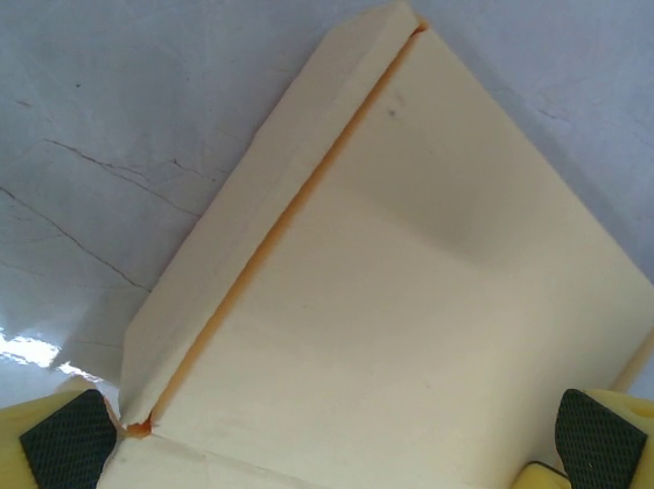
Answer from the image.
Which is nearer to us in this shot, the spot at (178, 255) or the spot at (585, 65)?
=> The spot at (178, 255).
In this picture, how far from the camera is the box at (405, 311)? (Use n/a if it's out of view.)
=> Looks like 0.112 m.
